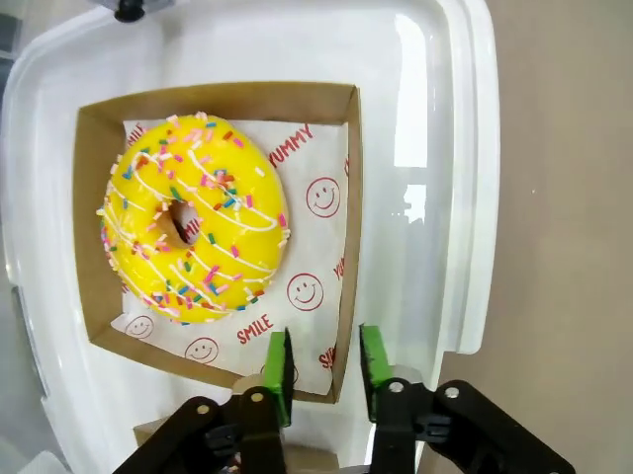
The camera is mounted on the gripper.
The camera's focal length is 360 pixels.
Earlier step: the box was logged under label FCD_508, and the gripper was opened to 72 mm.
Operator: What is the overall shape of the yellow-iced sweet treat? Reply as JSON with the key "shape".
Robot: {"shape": "ring"}
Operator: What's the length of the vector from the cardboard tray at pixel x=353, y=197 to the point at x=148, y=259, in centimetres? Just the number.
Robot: 9
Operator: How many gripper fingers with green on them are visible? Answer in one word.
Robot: Two
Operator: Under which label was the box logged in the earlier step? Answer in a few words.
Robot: Label FCD_508
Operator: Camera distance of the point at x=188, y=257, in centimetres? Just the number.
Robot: 14
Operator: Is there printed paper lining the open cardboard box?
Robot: Yes, there is.
